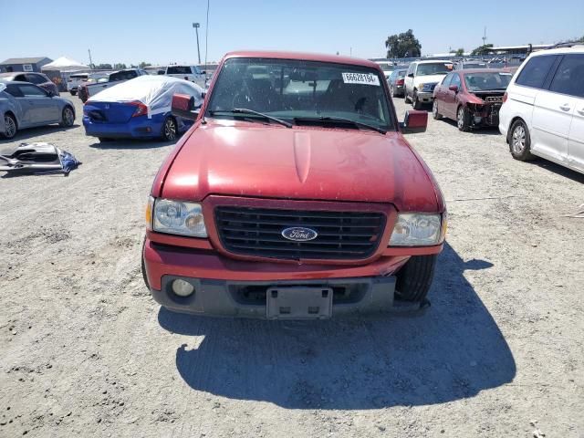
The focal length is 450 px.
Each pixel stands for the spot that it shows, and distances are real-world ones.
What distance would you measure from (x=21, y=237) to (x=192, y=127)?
2.62m

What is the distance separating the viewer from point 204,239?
266 centimetres

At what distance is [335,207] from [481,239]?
3.06 meters

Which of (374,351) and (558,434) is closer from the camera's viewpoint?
(558,434)

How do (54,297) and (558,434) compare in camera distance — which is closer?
(558,434)

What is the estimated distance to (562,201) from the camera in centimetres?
626

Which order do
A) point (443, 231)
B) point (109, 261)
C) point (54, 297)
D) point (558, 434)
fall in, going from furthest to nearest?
point (109, 261), point (54, 297), point (443, 231), point (558, 434)

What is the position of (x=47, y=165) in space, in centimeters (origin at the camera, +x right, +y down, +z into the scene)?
(-430, -94, 796)

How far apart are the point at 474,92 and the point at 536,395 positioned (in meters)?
10.7

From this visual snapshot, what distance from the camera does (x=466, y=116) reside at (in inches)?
461

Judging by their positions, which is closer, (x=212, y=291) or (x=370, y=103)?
(x=212, y=291)

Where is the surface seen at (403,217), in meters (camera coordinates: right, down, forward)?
(0.67, -0.01, 2.72)

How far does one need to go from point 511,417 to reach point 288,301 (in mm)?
1385

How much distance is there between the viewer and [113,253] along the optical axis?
4.54 metres

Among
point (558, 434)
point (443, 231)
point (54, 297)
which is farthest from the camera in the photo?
point (54, 297)

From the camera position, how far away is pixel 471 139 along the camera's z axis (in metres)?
11.0

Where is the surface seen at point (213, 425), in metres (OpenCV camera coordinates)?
(-0.42, 1.10, 2.41)

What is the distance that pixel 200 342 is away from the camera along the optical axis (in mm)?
3135

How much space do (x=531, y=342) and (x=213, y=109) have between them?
310 cm

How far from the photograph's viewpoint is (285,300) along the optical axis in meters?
2.63

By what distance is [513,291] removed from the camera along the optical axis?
3.89 m

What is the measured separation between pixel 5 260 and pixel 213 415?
10.2ft

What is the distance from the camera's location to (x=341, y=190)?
2.64 metres
